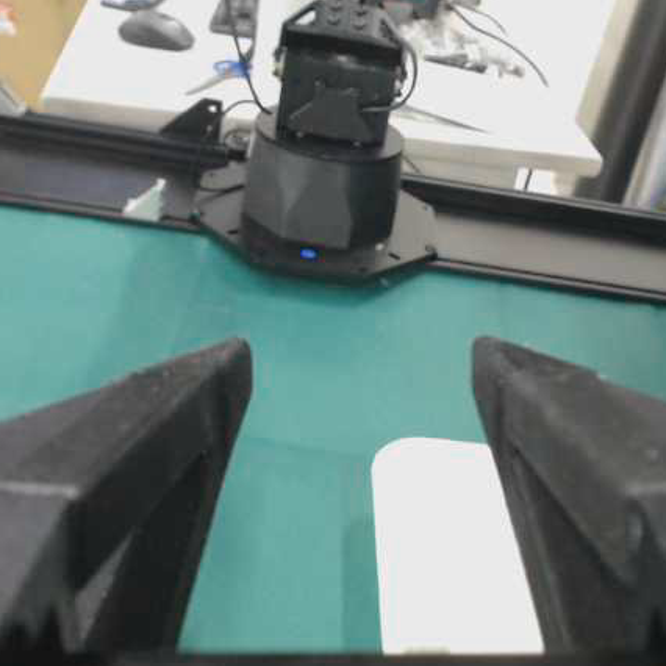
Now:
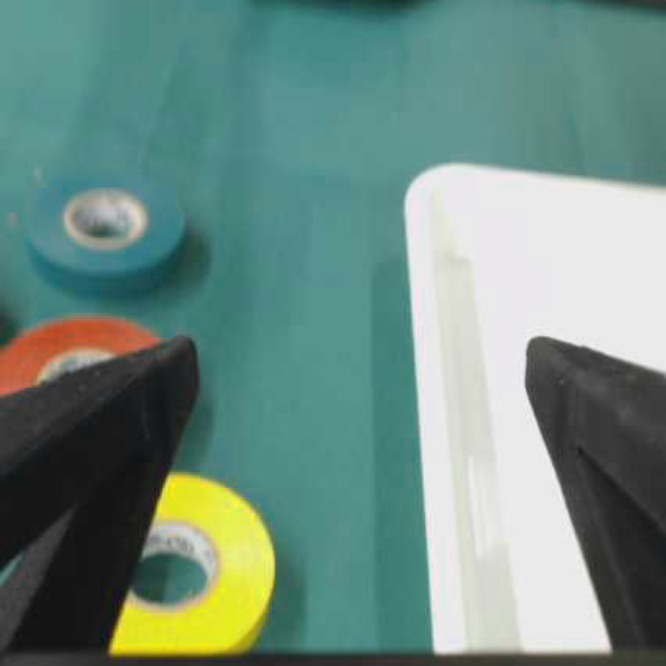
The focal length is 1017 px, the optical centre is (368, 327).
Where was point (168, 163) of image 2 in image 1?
hidden
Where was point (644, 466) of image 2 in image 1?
on the gripper
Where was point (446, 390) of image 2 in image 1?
[404, 638]
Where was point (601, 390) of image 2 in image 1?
on the gripper
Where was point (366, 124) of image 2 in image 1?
[338, 399]
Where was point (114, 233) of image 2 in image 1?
hidden
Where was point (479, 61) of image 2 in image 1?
[436, 343]
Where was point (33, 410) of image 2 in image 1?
on the gripper
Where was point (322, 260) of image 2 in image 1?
[298, 521]
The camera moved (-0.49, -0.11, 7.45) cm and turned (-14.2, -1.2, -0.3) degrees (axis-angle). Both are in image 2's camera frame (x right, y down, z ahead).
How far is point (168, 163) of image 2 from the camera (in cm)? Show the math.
Match in image 1: hidden, so can't triangulate
Estimated depth ≈ 52.7 cm
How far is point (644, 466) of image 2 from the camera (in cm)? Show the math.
Match in image 1: it moves with the camera, so can't triangulate
Estimated depth ≈ 10.5 cm
